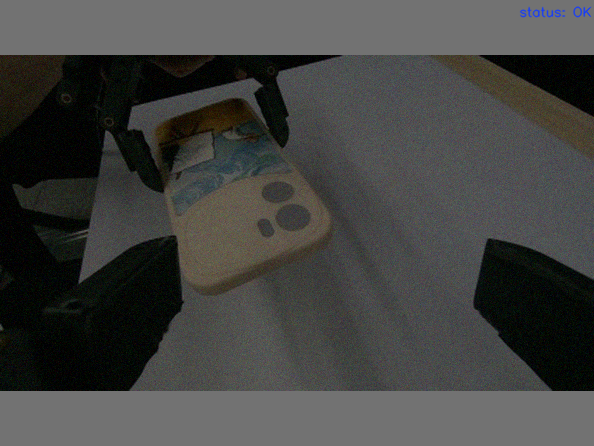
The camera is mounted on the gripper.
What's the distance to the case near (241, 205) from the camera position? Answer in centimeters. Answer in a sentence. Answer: Relative to the camera, the case near (241, 205) sits at a depth of 16.7 cm.
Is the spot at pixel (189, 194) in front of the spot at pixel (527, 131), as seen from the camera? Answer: yes
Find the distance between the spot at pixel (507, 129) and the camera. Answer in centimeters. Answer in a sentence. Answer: In this image, the depth of the spot at pixel (507, 129) is roughly 33.0 cm.
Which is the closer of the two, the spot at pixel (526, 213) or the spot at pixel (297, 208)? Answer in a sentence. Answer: In the depth comparison of the spot at pixel (526, 213) and the spot at pixel (297, 208), the closer one is the spot at pixel (297, 208).
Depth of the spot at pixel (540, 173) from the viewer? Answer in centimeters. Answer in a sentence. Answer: Measured from the camera, the spot at pixel (540, 173) is 28.6 cm away.
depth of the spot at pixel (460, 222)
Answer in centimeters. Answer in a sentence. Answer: Measured from the camera, the spot at pixel (460, 222) is 26.5 cm away.
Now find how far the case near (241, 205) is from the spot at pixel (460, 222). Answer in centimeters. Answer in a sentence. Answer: The case near (241, 205) lies at a distance from the spot at pixel (460, 222) of about 19.9 cm.
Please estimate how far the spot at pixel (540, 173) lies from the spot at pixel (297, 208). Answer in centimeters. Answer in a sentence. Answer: The distance from the spot at pixel (540, 173) to the spot at pixel (297, 208) is 26.3 cm.
